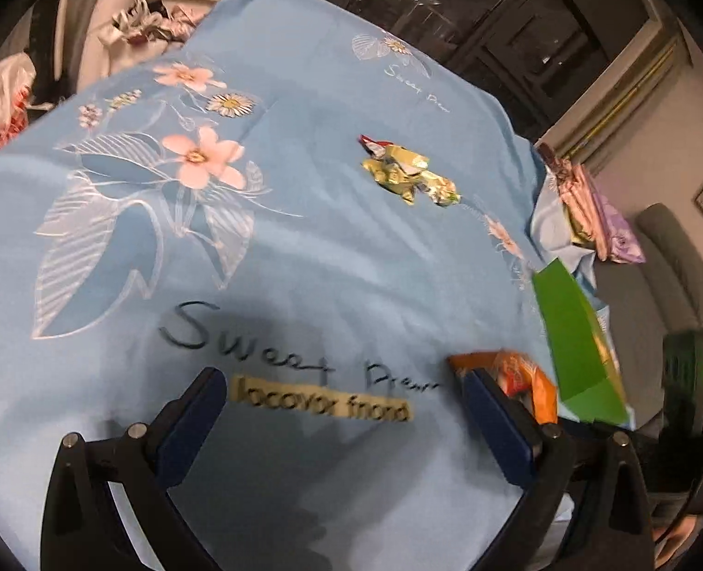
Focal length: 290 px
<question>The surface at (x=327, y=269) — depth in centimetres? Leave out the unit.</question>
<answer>19.6</answer>
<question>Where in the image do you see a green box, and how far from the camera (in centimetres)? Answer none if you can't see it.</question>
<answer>(x=578, y=347), 29.0cm</answer>
